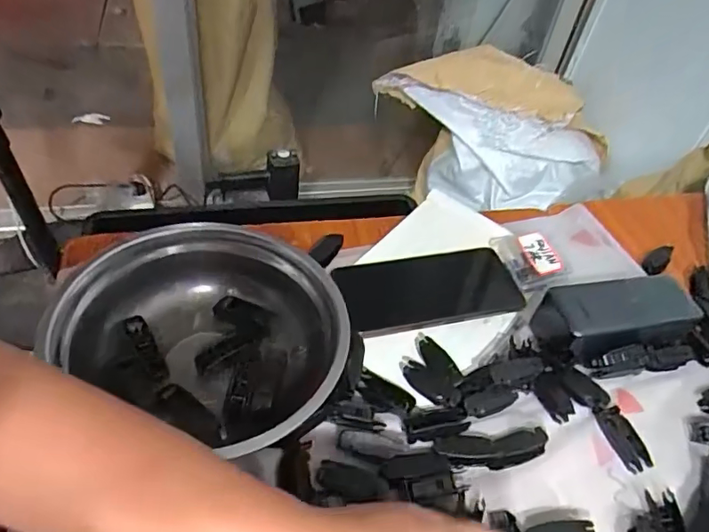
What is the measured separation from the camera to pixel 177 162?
1504 millimetres

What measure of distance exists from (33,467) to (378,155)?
4.213ft

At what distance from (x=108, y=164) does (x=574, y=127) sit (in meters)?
1.269

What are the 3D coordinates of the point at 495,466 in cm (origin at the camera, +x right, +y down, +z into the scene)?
(10.3, 14.6, 39.2)

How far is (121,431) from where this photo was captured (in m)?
0.264

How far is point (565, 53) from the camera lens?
115.7 cm

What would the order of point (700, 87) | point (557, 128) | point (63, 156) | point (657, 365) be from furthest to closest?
1. point (63, 156)
2. point (700, 87)
3. point (557, 128)
4. point (657, 365)

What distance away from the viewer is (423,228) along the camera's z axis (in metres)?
0.535

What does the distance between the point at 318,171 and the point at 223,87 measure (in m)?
0.492

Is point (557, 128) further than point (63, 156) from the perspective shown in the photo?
No

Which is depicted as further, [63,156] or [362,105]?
[63,156]

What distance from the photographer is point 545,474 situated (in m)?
0.396

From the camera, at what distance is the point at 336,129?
1.372 metres

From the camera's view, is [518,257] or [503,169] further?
[503,169]

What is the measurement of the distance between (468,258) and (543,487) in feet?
0.709

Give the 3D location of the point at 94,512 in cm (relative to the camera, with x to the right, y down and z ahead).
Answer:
(-11.9, 11.3, 24.6)

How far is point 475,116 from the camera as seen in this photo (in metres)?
1.067

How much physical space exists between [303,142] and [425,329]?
1.147 metres

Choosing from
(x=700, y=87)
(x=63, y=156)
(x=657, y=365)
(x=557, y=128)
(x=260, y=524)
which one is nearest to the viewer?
(x=260, y=524)

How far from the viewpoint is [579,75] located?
1205 mm

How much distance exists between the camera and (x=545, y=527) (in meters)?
0.355

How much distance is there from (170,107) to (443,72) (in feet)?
2.289

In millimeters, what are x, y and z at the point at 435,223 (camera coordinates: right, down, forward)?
(81, -42, 539)
